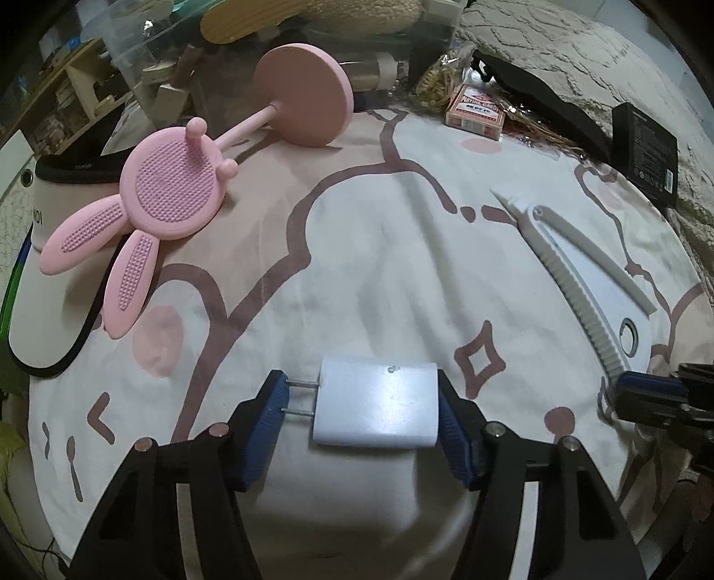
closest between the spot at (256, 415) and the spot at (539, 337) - the spot at (256, 415)
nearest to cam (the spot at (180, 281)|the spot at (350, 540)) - the spot at (350, 540)
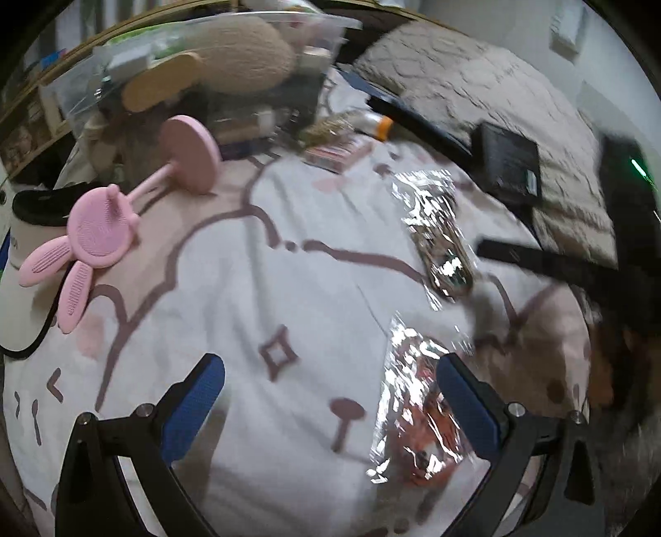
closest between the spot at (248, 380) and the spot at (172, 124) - the spot at (248, 380)
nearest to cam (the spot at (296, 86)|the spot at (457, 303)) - the spot at (457, 303)
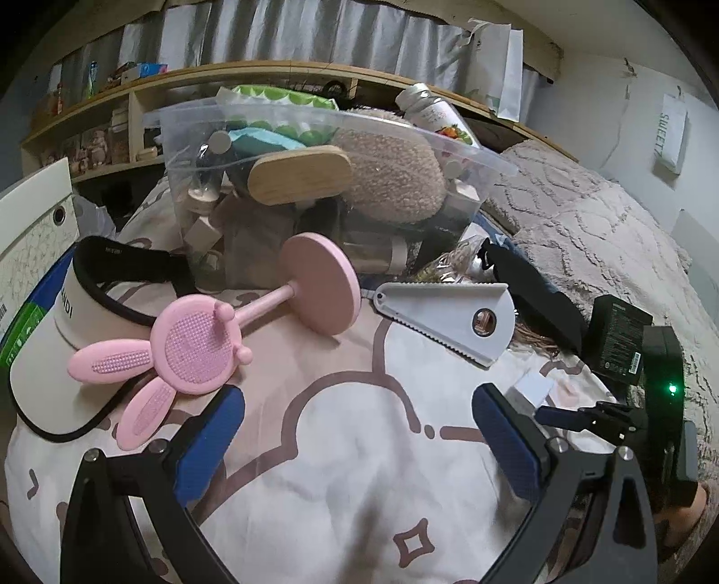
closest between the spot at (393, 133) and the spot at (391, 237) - the spot at (393, 133)
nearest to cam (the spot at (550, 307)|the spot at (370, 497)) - the spot at (370, 497)
